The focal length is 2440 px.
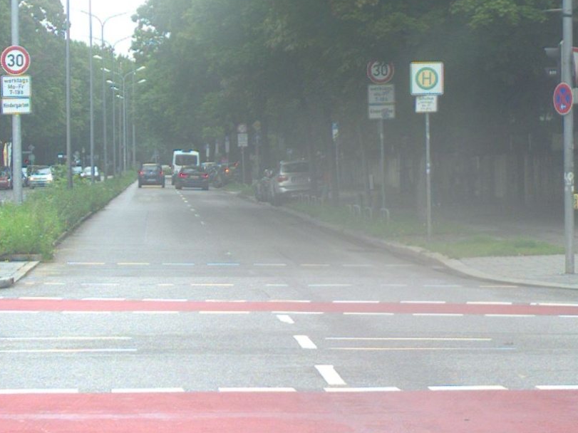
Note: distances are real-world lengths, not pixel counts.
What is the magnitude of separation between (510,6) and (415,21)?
2196 mm

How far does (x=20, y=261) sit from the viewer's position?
3522 cm

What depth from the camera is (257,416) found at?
14.5 meters

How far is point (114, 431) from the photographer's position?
13.7m

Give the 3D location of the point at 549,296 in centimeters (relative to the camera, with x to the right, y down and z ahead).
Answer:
(290, 89, 2740)

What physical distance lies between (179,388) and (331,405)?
158 cm

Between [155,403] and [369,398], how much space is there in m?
1.35

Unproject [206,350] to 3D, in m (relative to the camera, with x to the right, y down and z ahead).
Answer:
(-0.66, 1.06, 19.41)

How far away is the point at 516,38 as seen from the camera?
50361mm

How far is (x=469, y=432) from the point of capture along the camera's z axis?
45.1ft

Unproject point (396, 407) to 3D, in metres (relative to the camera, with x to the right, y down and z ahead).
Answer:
(0.66, 1.17, 15.12)

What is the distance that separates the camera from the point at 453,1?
2125 inches

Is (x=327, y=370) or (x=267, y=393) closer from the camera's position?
(x=267, y=393)

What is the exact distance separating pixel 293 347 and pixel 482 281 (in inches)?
452

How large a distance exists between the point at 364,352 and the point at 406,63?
35598mm

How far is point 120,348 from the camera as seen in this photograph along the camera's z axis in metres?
19.7

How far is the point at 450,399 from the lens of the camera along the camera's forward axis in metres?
15.5

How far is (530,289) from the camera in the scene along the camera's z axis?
95.5 feet

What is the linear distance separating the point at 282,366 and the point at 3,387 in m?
2.51
